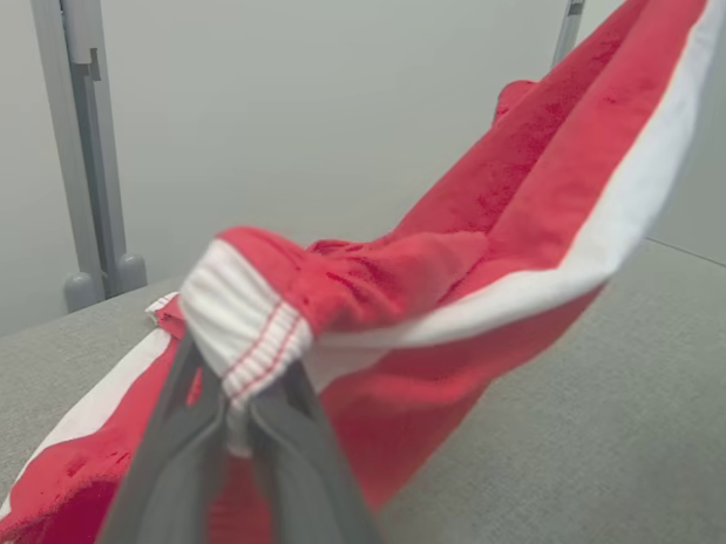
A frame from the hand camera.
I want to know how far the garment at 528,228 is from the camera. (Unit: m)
0.170
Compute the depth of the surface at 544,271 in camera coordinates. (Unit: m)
0.153
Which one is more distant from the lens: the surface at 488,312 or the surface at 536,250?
surface at 536,250
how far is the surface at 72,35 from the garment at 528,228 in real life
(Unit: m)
0.569
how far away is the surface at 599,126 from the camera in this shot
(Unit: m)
0.189
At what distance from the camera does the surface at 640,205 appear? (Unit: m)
0.169
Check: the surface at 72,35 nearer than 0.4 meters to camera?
no
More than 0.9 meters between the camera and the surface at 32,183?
no
